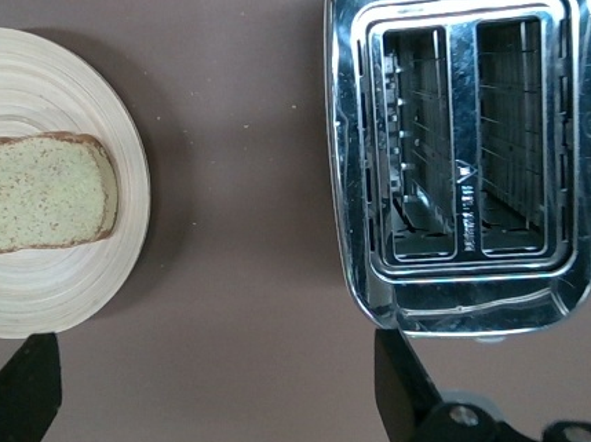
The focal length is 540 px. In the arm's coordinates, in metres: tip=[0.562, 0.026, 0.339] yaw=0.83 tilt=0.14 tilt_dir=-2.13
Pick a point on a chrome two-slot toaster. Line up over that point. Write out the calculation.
Chrome two-slot toaster: pixel (463, 131)
Going straight down, the gripper lands at: (290, 155)
Gap right in the picture ≈ 0.113 m
Gap up in the picture ≈ 0.045 m
Picture right, in the arm's axes = (cos(yaw), sin(yaw)) = (cos(0.83), sin(0.83)) = (0.675, 0.738)
Picture up, in the arm's axes = (-sin(yaw), cos(yaw)) = (-0.738, 0.675)
Move = gap right · picture right + gap up · picture up = 0.113 · (0.675, 0.738) + 0.045 · (-0.738, 0.675) = (0.043, 0.114) m
Target = tip + move = (0.562, 0.026) + (0.043, 0.114) = (0.605, 0.140) m
Distance to move = √(0.043² + 0.114²) = 0.122 m
Lined up to begin with (within 0.02 m)? 0.122 ≥ 0.02, so no
